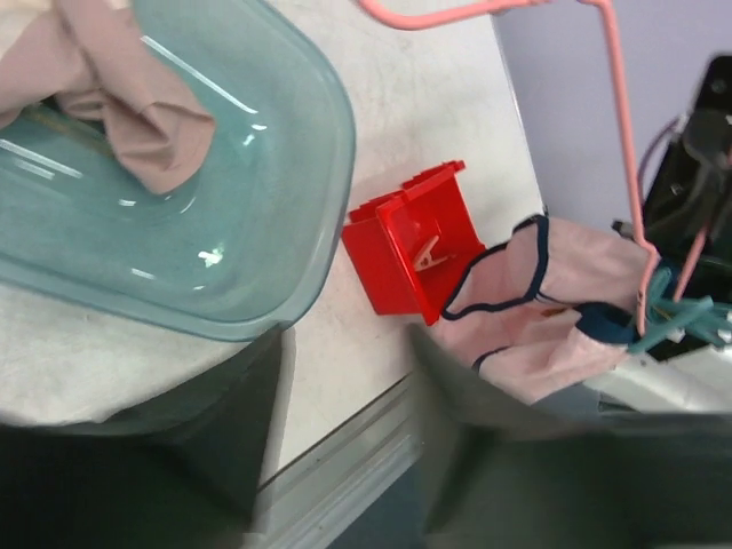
Input: Which of the point at x=522, y=33 and the point at x=443, y=276 is at the greater distance from the camera?
Output: the point at x=522, y=33
Input: Is it the point at x=477, y=22 or the point at x=262, y=138 that's closer to the camera?
Output: the point at x=262, y=138
Input: Tell me: the point at x=381, y=236 or the point at x=488, y=65, which is nearer the camera?
Output: the point at x=381, y=236
Input: What depth does the camera see the point at x=588, y=360 at?
Output: about 0.299 meters
